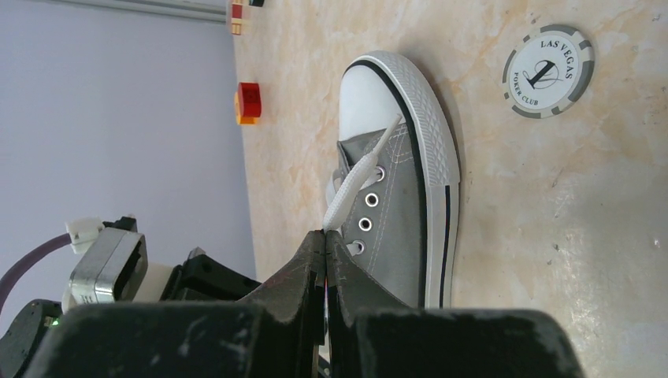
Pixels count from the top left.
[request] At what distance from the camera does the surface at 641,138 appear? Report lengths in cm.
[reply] I'd say 12.3cm.
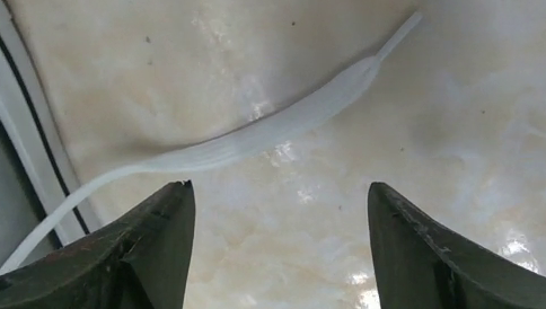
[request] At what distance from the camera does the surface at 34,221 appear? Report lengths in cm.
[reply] I'd say 20.6cm.
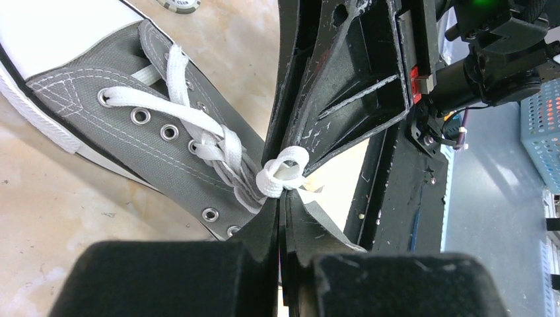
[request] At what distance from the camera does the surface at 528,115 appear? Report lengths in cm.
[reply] I'd say 66.2cm.
